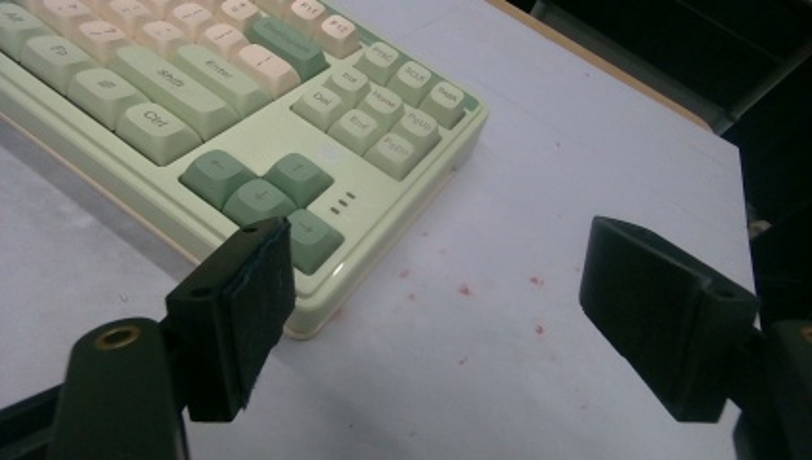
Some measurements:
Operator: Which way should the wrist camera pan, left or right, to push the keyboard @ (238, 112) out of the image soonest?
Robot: right
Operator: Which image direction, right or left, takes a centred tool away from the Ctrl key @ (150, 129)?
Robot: right
